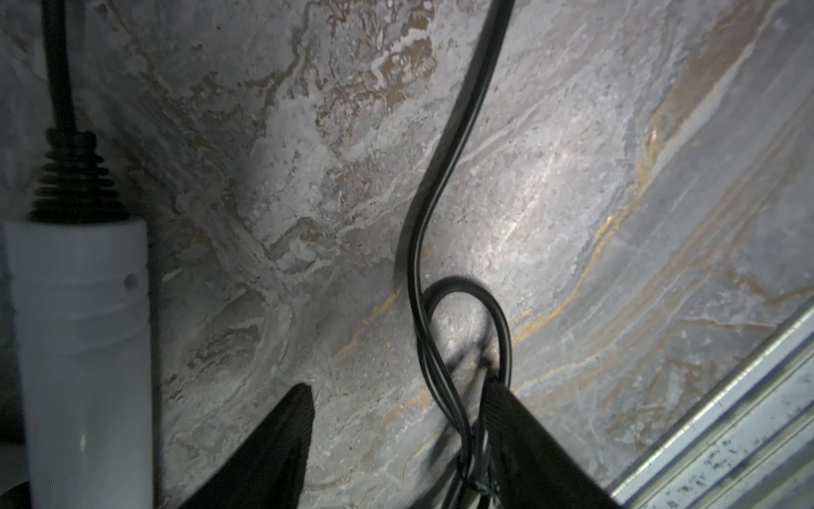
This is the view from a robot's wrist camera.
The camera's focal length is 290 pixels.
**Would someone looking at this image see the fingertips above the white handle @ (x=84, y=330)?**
no

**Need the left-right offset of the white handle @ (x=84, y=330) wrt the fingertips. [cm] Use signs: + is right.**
-10.8

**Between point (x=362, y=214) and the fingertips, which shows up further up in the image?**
point (x=362, y=214)

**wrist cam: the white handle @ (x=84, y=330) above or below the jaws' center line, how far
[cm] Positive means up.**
1.8

